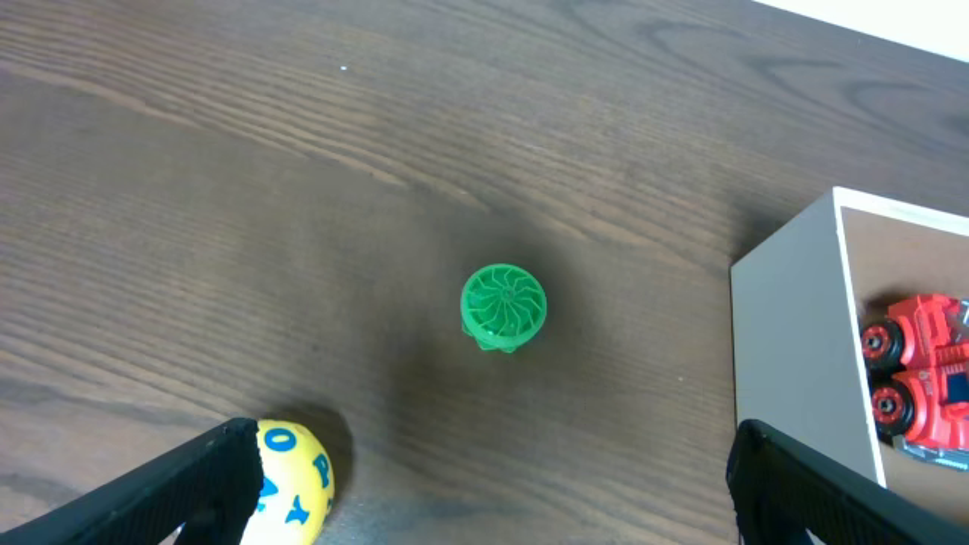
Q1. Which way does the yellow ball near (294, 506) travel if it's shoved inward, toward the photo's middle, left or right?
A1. right

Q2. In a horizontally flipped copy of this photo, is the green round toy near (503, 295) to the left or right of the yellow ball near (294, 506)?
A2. left

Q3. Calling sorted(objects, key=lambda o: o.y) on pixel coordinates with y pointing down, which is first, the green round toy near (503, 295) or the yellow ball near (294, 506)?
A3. the green round toy

